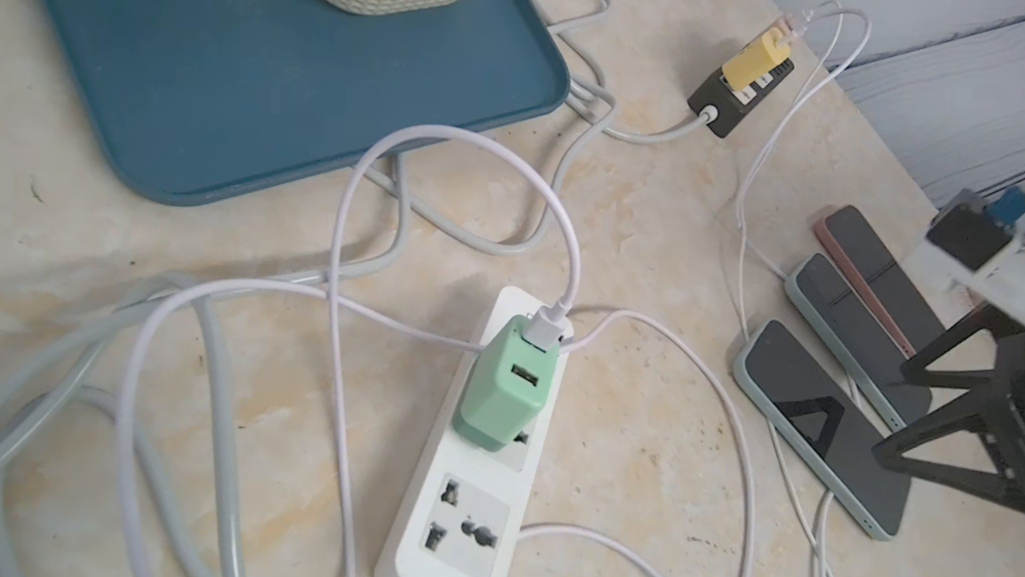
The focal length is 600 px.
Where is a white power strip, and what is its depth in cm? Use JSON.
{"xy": [444, 562], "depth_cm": 24.1}
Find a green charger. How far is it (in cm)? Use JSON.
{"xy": [503, 398], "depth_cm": 23.7}
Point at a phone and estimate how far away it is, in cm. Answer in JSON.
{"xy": [794, 391], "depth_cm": 41.1}
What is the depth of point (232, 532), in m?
0.22
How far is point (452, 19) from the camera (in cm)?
41.8
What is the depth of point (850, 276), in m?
0.52
